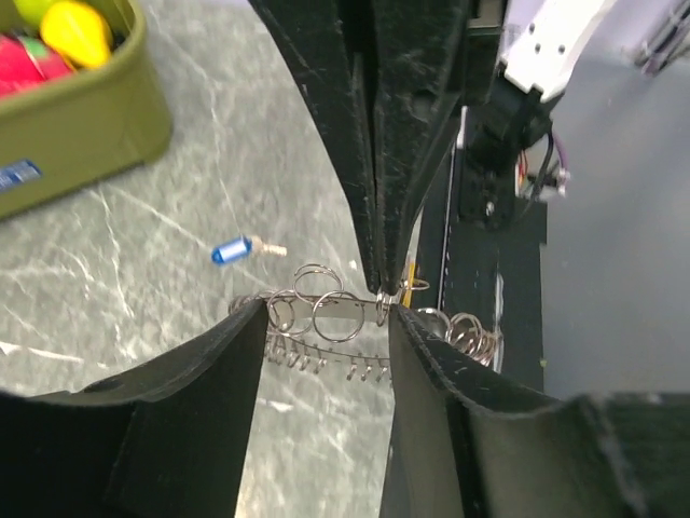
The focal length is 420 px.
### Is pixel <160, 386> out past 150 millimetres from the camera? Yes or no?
no

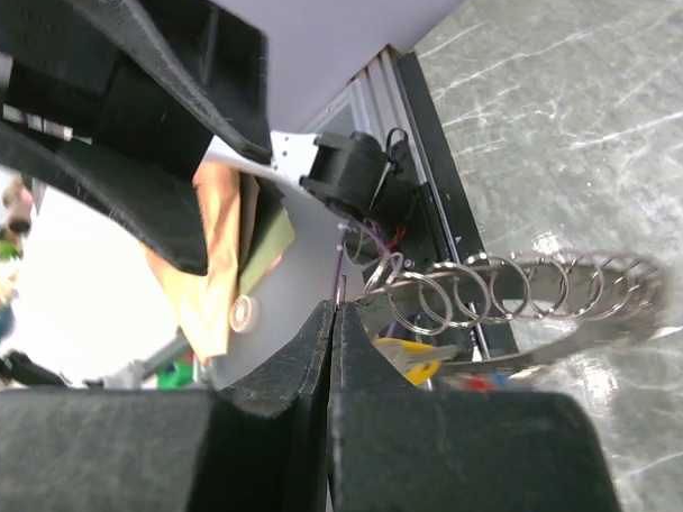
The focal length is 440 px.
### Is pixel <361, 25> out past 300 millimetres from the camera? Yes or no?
yes

